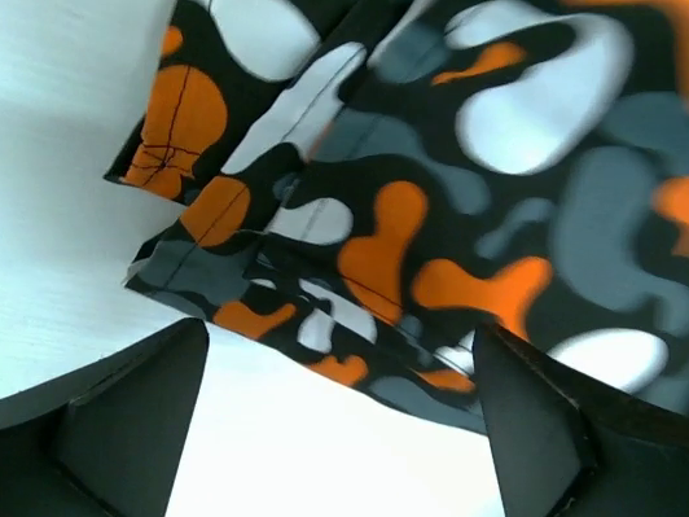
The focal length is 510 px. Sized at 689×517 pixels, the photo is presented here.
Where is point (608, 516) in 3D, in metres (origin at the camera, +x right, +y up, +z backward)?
(0.036, -0.035, -0.068)

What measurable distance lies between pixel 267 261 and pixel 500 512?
1.078 ft

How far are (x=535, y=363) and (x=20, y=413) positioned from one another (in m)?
0.094

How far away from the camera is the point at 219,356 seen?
0.216 m

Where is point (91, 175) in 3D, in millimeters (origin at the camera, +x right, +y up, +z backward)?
(-75, 24, -153)

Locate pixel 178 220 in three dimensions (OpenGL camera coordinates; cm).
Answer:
(-5.3, 1.2, -16.3)

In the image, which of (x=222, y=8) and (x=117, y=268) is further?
(x=117, y=268)

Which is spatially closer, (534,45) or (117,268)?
(534,45)

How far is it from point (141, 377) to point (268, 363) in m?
0.119

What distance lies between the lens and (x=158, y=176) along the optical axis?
0.152m

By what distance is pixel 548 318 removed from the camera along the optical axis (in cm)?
19.8

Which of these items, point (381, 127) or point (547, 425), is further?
point (381, 127)

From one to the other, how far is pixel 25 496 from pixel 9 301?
13.1 centimetres

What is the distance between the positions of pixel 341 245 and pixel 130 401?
0.315 feet

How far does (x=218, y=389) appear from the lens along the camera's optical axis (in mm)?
230

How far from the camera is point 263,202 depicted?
0.166m

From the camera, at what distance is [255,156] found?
154 mm

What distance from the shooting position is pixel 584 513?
7.5cm

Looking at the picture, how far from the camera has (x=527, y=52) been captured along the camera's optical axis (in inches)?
5.52

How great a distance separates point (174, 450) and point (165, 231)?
0.236ft

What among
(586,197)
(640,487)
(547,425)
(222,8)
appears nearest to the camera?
(640,487)

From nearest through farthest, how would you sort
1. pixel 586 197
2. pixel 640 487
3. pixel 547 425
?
pixel 640 487
pixel 547 425
pixel 586 197

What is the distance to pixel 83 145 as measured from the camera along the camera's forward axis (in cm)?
14.6
